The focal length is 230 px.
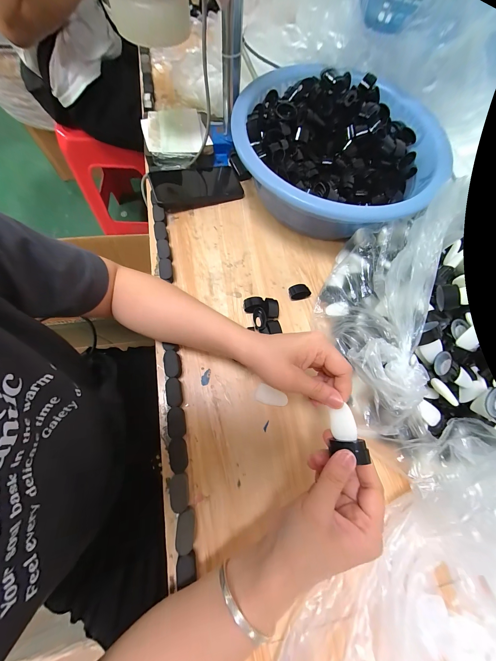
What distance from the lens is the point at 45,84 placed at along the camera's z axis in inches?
23.68

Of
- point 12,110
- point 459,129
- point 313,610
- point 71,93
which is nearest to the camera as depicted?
point 313,610

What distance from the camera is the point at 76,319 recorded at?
1.438ft

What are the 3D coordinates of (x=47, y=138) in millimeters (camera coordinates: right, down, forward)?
(-880, -846, 1019)

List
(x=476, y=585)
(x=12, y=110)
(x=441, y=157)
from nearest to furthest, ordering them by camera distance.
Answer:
(x=476, y=585) → (x=441, y=157) → (x=12, y=110)

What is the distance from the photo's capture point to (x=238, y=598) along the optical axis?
7.25 inches

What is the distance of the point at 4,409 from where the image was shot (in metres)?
0.17

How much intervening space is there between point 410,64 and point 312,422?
647mm

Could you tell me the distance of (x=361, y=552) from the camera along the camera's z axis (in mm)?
169

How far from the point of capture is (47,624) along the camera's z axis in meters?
0.51

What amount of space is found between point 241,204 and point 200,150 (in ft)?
0.40

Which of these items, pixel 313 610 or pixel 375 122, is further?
pixel 375 122

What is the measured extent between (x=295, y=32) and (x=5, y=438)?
2.603 ft

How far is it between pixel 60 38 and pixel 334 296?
2.730 ft

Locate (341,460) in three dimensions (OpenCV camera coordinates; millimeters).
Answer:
(77, 108, 192)

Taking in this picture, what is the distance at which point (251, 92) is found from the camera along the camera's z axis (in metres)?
0.41

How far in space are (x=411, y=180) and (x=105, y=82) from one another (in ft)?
2.54

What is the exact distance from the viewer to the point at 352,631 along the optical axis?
0.782ft

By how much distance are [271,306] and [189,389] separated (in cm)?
17.3

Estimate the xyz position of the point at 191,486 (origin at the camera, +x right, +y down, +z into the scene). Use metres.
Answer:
(-0.068, 0.189, 0.280)

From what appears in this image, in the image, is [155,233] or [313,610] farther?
[155,233]

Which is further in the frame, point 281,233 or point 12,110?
point 12,110

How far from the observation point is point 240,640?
0.18 m
